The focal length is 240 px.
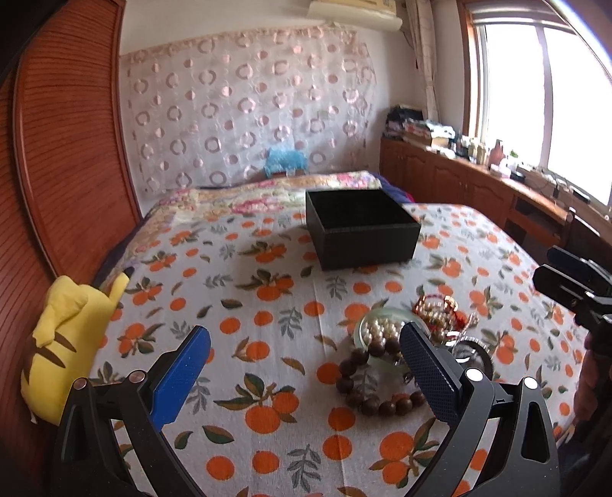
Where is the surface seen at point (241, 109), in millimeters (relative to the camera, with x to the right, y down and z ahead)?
(-549, -1281, 1649)

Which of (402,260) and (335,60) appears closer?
(402,260)

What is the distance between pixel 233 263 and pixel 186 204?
1.088m

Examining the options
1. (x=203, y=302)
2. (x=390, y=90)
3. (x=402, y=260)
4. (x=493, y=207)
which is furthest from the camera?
(x=390, y=90)

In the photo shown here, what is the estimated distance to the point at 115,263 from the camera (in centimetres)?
67.1

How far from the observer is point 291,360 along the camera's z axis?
0.192 metres

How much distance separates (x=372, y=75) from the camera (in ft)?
5.412

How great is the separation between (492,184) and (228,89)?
2067 mm

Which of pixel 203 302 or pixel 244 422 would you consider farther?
pixel 203 302

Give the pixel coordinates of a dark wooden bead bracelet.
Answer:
(373, 386)

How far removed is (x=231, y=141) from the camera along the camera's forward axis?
1.790 metres

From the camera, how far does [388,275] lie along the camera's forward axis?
0.279 m

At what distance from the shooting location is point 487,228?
1.254 feet

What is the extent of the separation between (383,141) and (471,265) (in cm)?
216.9

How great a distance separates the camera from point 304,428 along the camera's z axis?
5.62 inches

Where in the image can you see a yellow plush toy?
[67, 344]

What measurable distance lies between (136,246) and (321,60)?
2.029 meters

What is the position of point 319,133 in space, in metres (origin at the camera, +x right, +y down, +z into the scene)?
(0.125, -1.157, 1.928)

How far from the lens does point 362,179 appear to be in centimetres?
144.8

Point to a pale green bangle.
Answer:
(383, 315)
